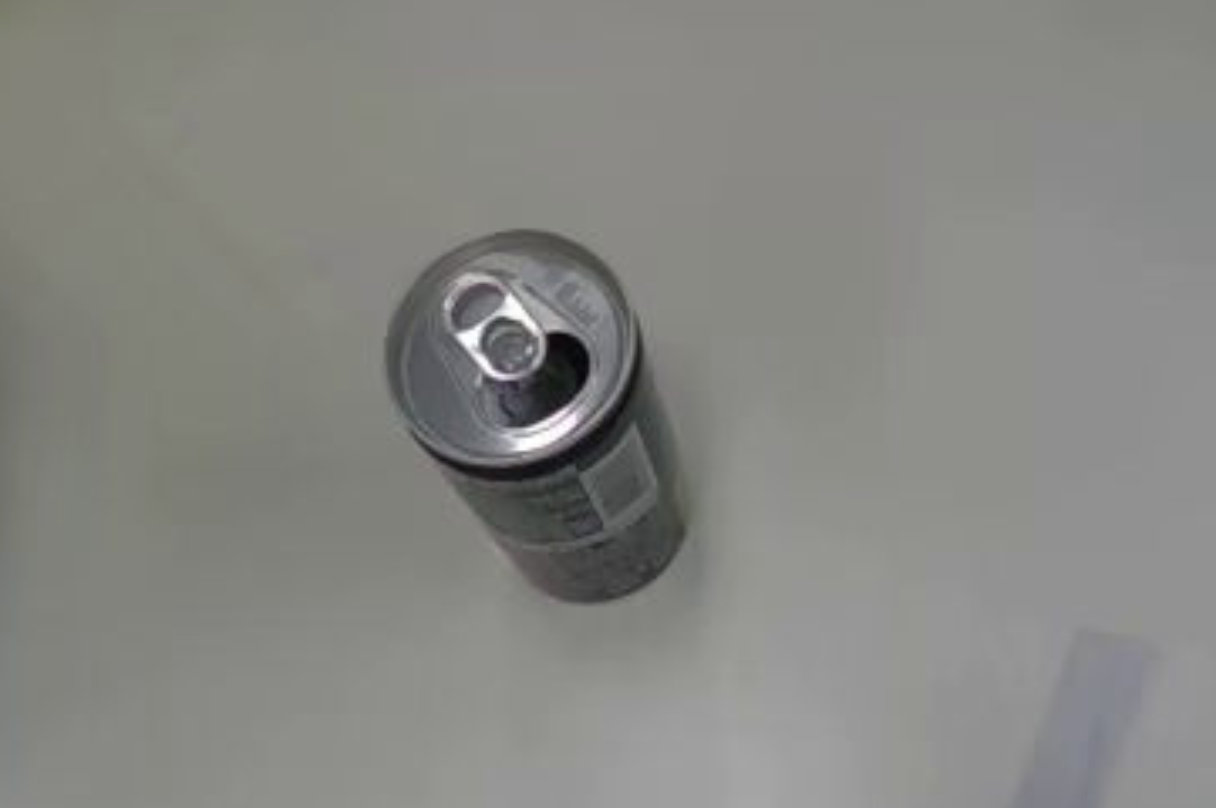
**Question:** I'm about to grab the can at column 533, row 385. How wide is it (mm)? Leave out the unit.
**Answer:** 47

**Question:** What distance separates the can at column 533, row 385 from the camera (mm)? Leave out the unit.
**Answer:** 265

